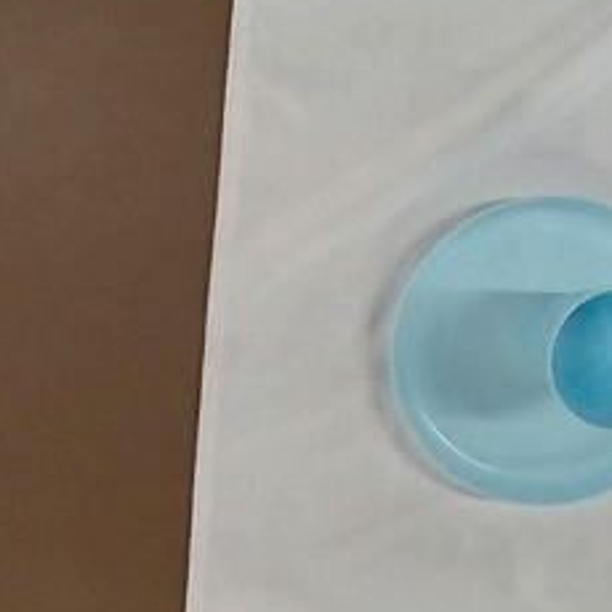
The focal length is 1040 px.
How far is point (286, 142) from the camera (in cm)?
61.0
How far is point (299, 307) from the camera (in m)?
0.623
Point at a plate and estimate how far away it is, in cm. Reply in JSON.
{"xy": [536, 453], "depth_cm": 62.5}
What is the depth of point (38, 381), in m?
0.639
